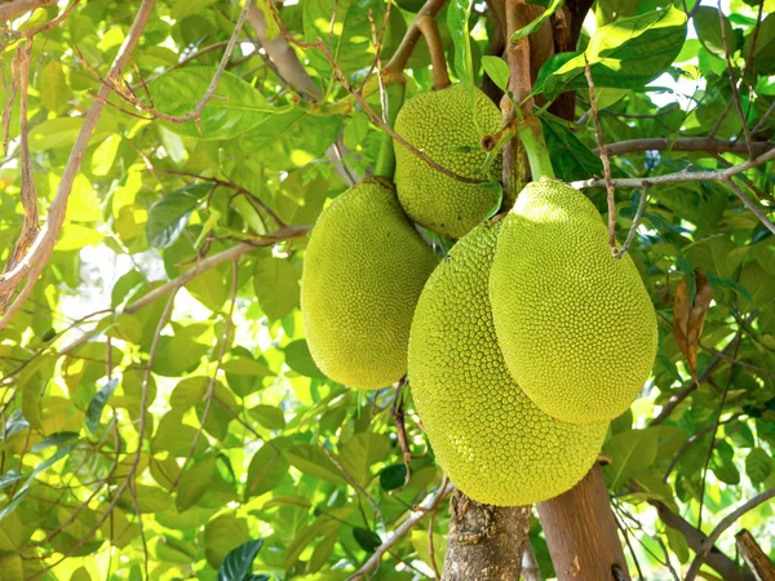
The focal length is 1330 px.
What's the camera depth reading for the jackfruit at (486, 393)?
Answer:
Roughly 1.64 meters.
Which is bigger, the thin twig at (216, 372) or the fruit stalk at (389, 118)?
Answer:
The thin twig is bigger.
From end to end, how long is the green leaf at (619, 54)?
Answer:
0.20 meters, roughly.
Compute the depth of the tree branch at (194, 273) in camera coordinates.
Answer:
The depth is 2.36 meters.
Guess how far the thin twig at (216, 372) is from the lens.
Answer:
About 2.41 meters from the camera.
